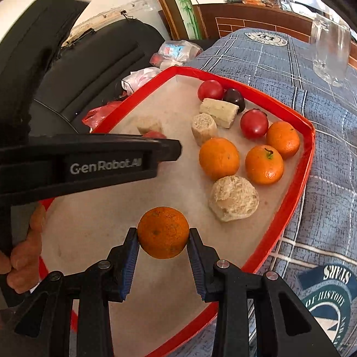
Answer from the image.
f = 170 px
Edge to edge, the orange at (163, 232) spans 3 cm.
